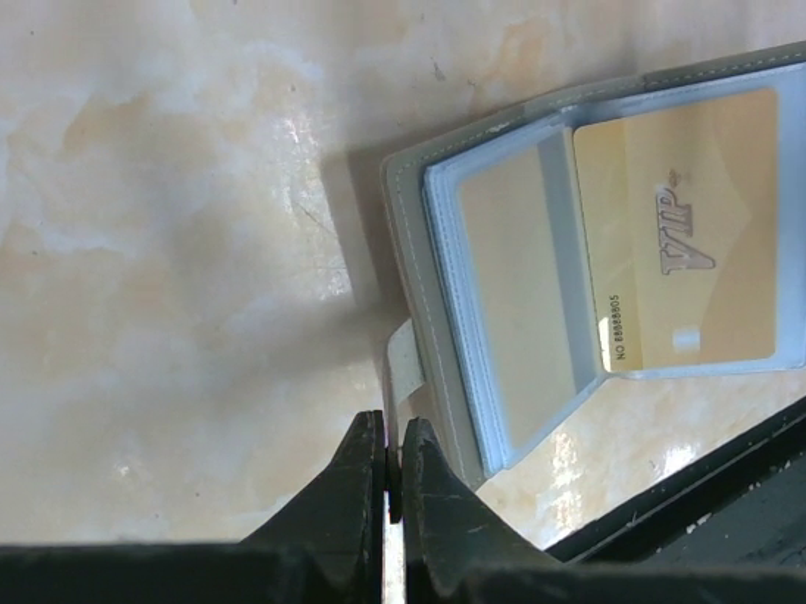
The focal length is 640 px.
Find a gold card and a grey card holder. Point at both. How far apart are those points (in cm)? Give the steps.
Gold card: pixel (678, 162), depth ≈ 18.0 cm
Grey card holder: pixel (444, 360), depth ≈ 16.9 cm
Gap in the image plane ≈ 8.8 cm
Depth gap = 18.0 − 16.9 = 1.1 cm
Total distance = √(gap in the image plane² + depth gap²) = √(8.8² + 1.1²) = 8.9 cm
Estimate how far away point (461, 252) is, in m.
0.163
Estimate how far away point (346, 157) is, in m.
0.166
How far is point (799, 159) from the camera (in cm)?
17.1
